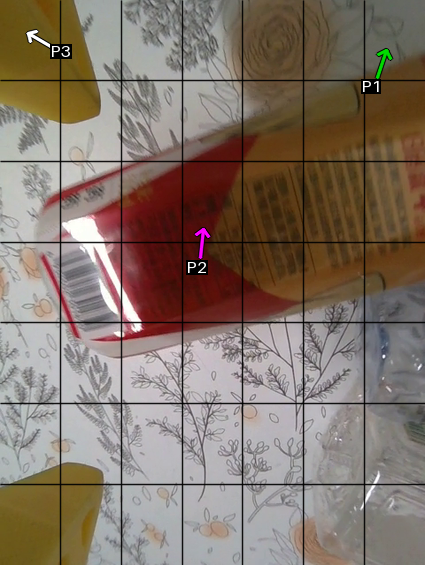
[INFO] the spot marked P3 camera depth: 64mm
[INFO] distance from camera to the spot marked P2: 98mm
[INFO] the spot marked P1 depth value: 129mm
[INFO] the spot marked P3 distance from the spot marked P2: 56mm
